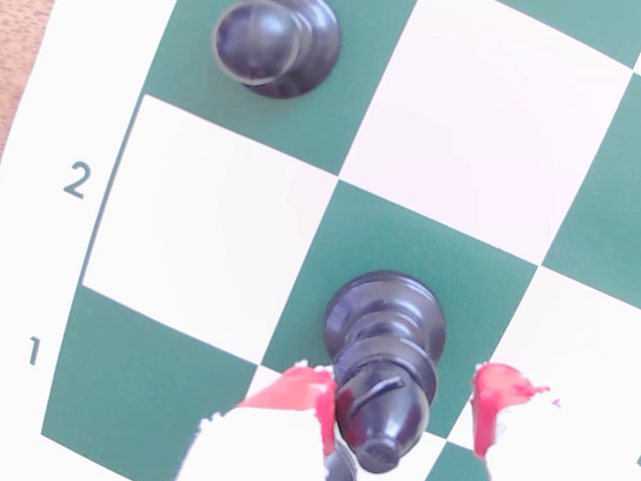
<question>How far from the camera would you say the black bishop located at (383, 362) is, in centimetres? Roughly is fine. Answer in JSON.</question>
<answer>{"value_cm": 11}</answer>
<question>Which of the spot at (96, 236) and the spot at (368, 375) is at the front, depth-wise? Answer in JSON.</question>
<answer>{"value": "spot at (368, 375)"}</answer>
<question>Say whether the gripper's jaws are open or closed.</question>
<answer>The gripper's jaws are open, with a gap between them.</answer>
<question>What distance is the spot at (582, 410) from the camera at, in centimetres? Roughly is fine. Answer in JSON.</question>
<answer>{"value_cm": 14}</answer>
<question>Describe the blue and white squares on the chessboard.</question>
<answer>The chessboard's squares are actually green and white, not blue and white.</answer>
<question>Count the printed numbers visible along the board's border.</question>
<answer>There are two printed numbers visible on the border.</answer>
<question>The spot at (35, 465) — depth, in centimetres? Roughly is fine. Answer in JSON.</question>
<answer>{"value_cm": 15}</answer>
